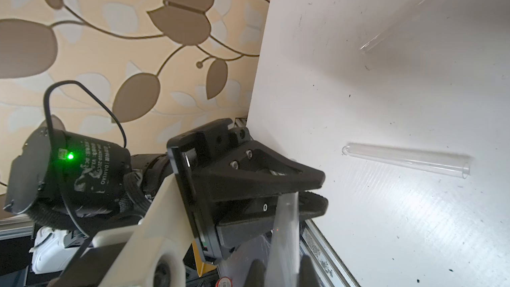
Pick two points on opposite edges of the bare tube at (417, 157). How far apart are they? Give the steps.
Real span ≈ 13.9 cm
Edge pixels: (347, 145), (469, 167)
Span in pixels = sqrt((469 - 347)^2 + (167 - 145)^2) = 124 px
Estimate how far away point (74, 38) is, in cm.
44.7
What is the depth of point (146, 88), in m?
0.547
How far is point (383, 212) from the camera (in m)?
0.286
